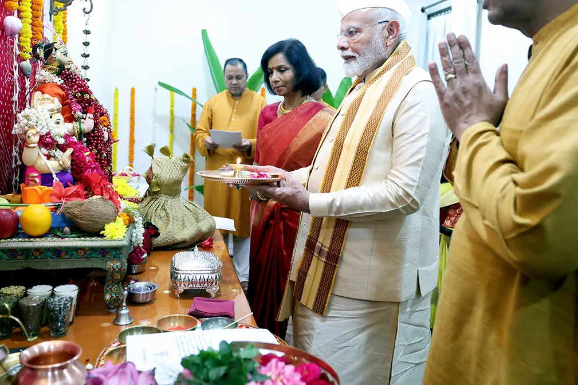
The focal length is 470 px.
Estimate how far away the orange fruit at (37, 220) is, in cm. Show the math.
Edge pixels: (35, 203), (35, 237)
Physical size ≈ 9.5 cm
Apparent size = 237 - 203 = 34 px
Depth = focal length · physical size / apparent size = 470 · 9.5 / 34 = 131.3 cm
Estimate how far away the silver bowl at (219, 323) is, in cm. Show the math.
Edge pixels: (200, 325), (237, 322)
Physical size ≈ 9.8 cm
Apparent size = √((237 - 200)² + (325 - 322)²) = 37 px
Depth = focal length · physical size / apparent size = 470 · 9.8 / 37 = 124.5 cm
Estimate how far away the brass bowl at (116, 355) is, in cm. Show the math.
Edge pixels: (105, 354), (126, 354)
Physical size ≈ 4.9 cm
Apparent size = 126 - 105 = 21 px
Depth = focal length · physical size / apparent size = 470 · 4.9 / 21 = 109.7 cm
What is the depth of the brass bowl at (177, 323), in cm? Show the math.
Edge pixels: (156, 323), (198, 321)
Physical size ≈ 11.0 cm
Apparent size = √((198 - 156)² + (323 - 321)²) = 42 px
Depth = focal length · physical size / apparent size = 470 · 11.0 / 42 = 123.1 cm
